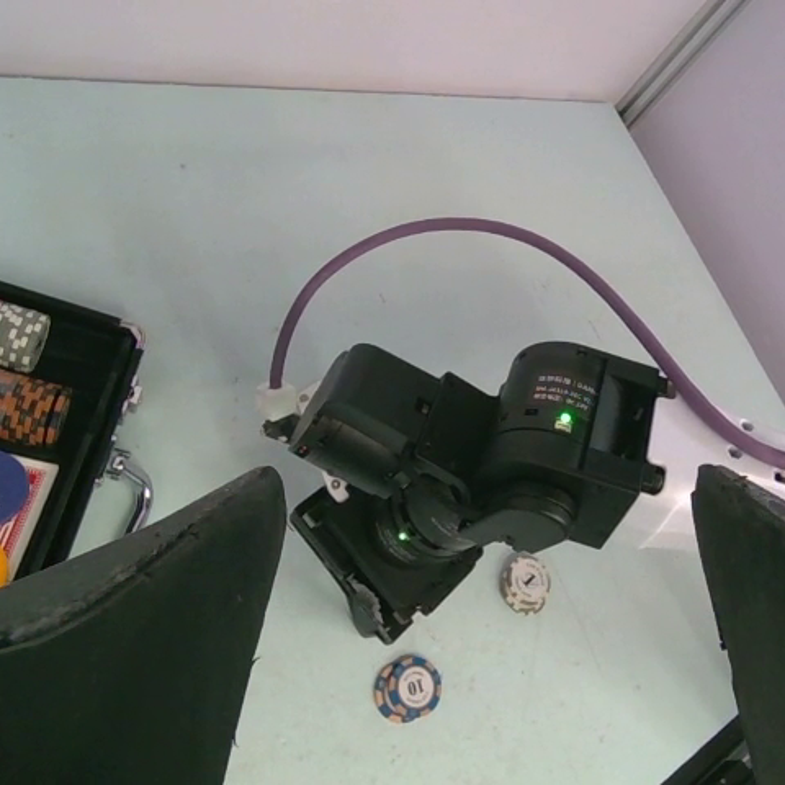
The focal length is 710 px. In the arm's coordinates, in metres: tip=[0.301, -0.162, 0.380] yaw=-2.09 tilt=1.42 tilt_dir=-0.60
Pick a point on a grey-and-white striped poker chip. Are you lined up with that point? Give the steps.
Grey-and-white striped poker chip: at (20, 326)
Spot straight below the gripper: (201, 685)
Gap right in the picture ≈ -0.151 m
Gap up in the picture ≈ 0.187 m
Picture right, in the arm's axes = (cos(yaw), sin(yaw)) = (cos(-2.09), sin(-2.09)) = (-0.496, -0.868)
Picture up, in the arm's axes = (-sin(yaw), cos(yaw)) = (0.868, -0.496)
Move = gap right × picture right + gap up × picture up = -0.151 × (-0.496, -0.868) + 0.187 × (0.868, -0.496) = (0.237, 0.038) m
New position = tip + move = (0.301, -0.162) + (0.237, 0.038) = (0.538, -0.124) m
Distance to move = √(0.237² + 0.038²) = 0.240 m
Lined up (within 0.02 m)? 0.240 ≥ 0.02, so no
